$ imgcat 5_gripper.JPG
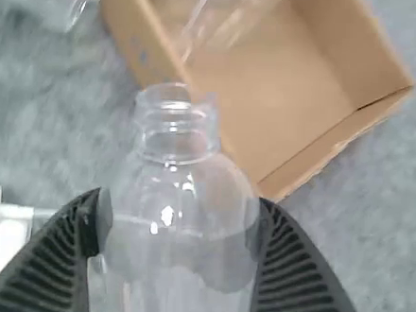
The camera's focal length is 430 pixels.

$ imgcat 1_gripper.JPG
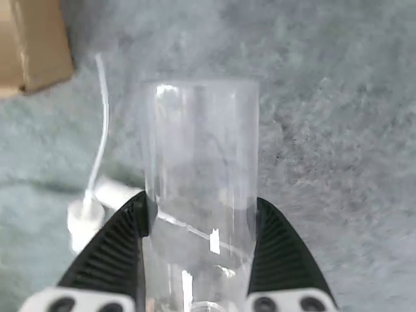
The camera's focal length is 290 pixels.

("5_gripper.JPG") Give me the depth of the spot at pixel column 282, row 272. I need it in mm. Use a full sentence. From where the picture was taken, the spot at pixel column 282, row 272 is about 101 mm away.
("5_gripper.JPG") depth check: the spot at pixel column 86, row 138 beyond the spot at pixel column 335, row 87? no
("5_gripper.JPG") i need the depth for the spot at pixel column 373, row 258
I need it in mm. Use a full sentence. Measured from the camera, the spot at pixel column 373, row 258 is 332 mm away.
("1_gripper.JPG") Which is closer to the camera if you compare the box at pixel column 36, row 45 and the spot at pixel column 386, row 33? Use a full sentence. Of the box at pixel column 36, row 45 and the spot at pixel column 386, row 33, nearest the camera position is the box at pixel column 36, row 45.
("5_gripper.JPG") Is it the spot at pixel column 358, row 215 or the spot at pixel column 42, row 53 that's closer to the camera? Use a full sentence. Of the spot at pixel column 358, row 215 and the spot at pixel column 42, row 53, the lower depth value goes to the spot at pixel column 42, row 53.
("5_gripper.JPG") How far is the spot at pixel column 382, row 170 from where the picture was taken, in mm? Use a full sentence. Relative to the camera, the spot at pixel column 382, row 170 sits at a depth of 359 mm.
